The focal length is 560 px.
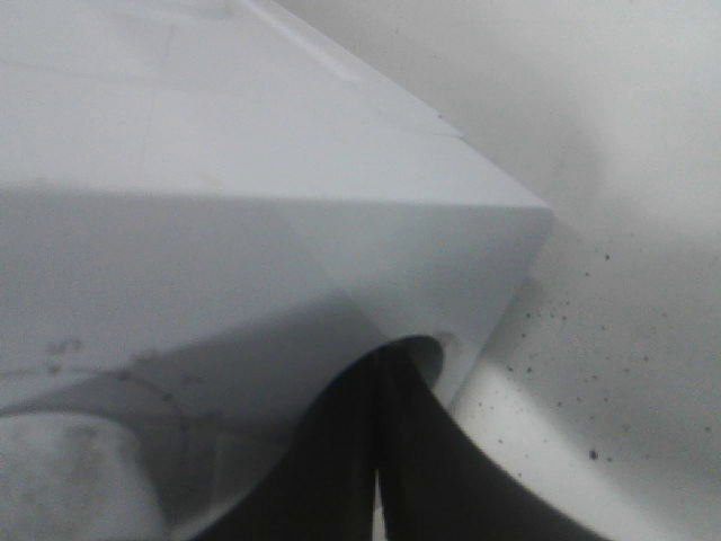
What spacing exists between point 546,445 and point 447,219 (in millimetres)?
76

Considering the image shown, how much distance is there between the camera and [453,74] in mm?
156

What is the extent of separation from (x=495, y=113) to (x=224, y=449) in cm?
10.3

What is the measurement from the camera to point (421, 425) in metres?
0.09

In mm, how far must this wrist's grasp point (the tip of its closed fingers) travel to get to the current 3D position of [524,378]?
44

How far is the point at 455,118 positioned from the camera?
0.15m

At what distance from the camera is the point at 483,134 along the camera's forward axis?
0.15 m

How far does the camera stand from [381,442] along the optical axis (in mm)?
88

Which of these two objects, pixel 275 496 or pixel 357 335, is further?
pixel 357 335

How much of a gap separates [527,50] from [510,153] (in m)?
0.03

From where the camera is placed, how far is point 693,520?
0.11m

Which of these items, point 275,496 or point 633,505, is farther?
point 633,505

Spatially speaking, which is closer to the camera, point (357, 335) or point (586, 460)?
point (357, 335)

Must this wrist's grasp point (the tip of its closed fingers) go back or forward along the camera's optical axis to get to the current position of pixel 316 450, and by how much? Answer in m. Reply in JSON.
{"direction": "back", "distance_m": 0.039}

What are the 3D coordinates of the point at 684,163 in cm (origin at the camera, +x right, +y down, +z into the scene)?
(6.4, -1.7, 11.2)

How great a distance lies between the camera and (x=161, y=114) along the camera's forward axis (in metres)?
0.07

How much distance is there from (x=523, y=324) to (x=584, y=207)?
3.1 cm

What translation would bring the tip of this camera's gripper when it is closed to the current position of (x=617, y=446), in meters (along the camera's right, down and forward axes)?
(0.055, 0.011, 0.002)

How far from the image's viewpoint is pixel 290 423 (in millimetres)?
95

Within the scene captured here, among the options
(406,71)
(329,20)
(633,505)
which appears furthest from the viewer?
(329,20)

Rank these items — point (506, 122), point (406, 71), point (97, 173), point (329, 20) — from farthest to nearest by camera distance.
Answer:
point (329, 20)
point (406, 71)
point (506, 122)
point (97, 173)

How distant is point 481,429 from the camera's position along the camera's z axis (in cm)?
14.9

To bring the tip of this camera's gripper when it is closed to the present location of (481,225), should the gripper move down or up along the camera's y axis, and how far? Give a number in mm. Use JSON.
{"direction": "up", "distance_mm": 35}

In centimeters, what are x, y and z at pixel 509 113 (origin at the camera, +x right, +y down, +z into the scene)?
(3.7, -3.4, 14.2)

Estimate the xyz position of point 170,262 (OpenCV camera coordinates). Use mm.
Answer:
(-21, 1, 61)

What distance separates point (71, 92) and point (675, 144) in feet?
0.35

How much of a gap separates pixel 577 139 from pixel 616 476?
0.244ft
